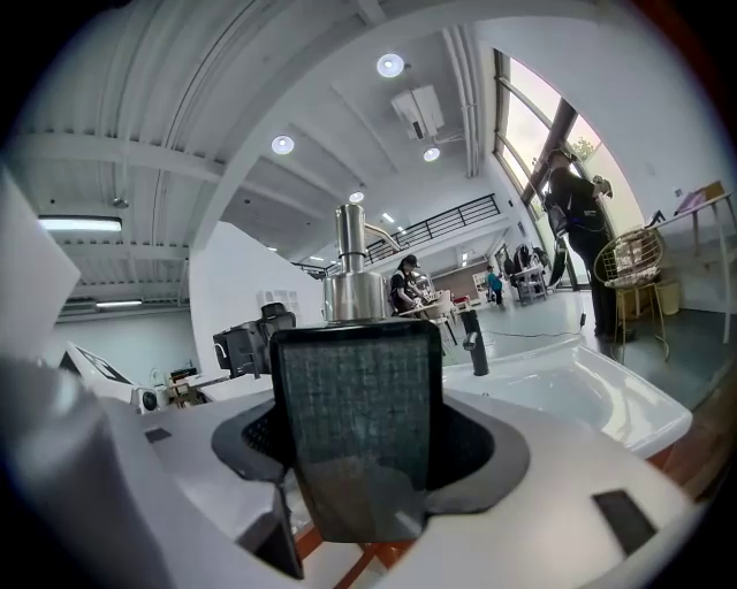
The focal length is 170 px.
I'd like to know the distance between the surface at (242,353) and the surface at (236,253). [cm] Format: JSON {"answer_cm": 232.5}
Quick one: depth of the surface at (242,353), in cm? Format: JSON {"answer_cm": 207.3}
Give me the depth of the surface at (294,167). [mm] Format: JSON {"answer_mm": 4675}
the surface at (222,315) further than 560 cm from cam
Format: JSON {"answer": false}
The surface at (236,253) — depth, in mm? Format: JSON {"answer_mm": 3148}
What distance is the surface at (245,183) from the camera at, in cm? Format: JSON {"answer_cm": 436.5}
